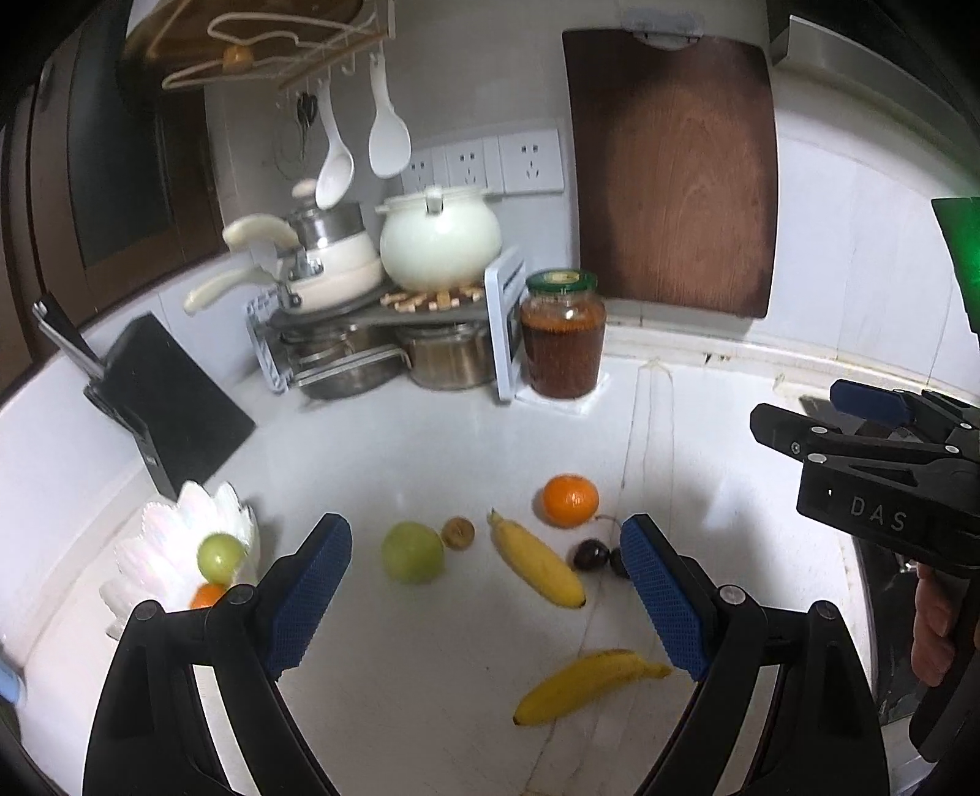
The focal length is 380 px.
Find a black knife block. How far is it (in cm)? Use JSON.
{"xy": [169, 405], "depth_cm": 33.3}
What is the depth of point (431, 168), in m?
0.475
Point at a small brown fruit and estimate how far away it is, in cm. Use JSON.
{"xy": [459, 531], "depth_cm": 28.8}
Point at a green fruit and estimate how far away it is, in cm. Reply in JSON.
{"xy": [219, 555], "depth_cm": 23.8}
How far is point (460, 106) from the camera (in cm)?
40.3
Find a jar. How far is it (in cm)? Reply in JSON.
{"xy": [563, 334], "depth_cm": 39.6}
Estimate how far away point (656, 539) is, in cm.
9.1
